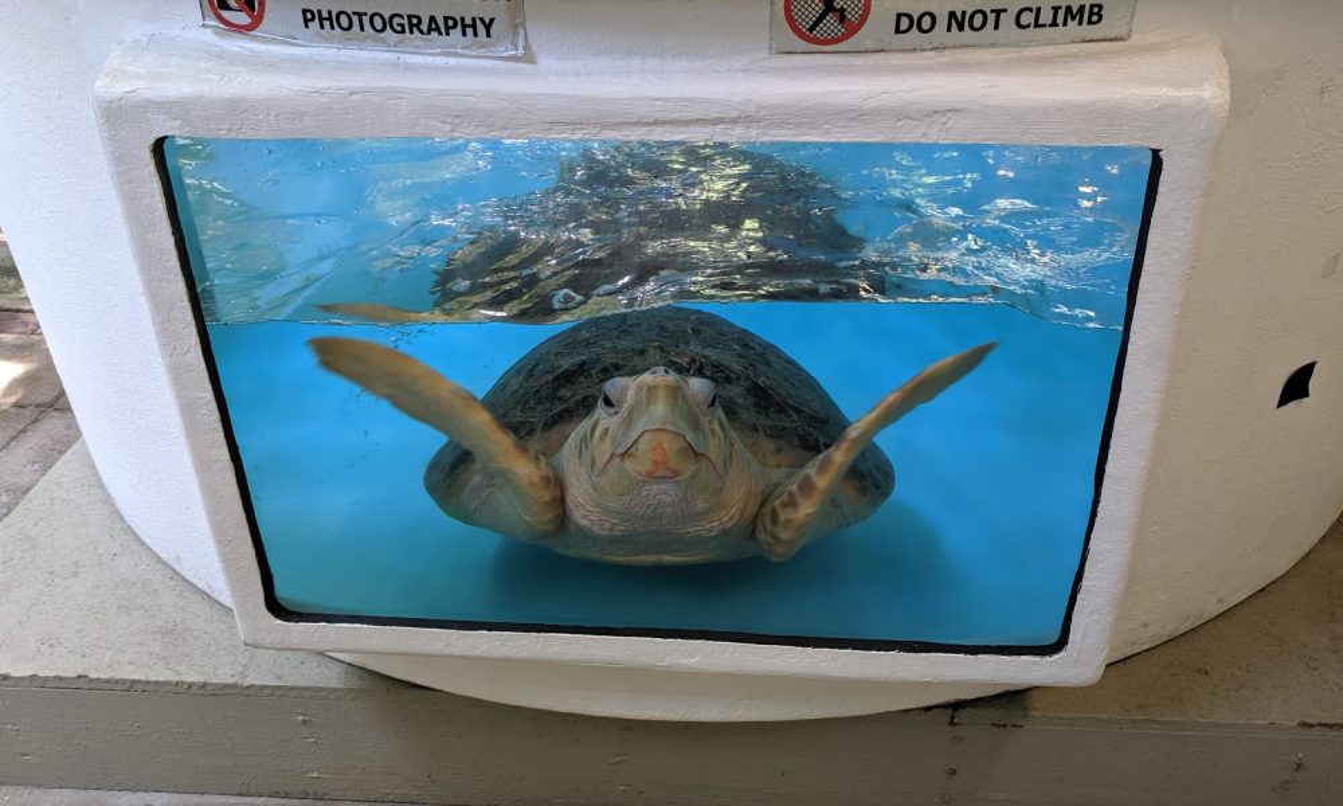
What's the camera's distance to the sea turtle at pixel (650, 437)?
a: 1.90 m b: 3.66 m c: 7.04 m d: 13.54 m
a: 1.90 m
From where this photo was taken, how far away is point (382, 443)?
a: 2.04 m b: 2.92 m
a: 2.04 m
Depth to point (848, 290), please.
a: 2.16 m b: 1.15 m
a: 2.16 m
